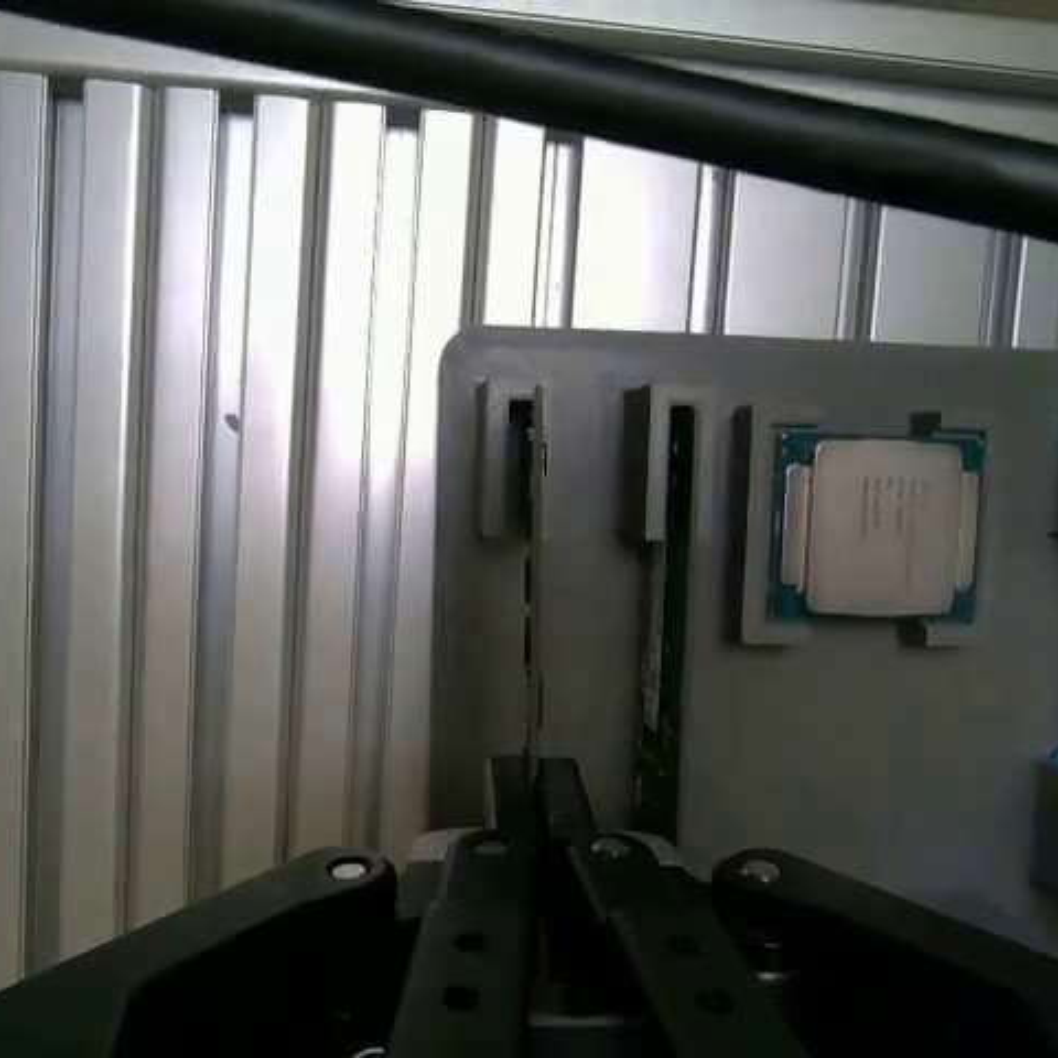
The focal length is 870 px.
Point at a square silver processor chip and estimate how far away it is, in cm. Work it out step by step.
Position in the image: (884, 549)
Edge pixels: (886, 439), (886, 616)
Apparent size = 616 - 439 = 177 px
Real size ≈ 4.2 cm
Depth = focal length * real size / apparent size = 870 * 4.2 / 177 = 20.6 cm
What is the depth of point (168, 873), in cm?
22.0
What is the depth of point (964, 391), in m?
0.219
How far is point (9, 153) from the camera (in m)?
0.205
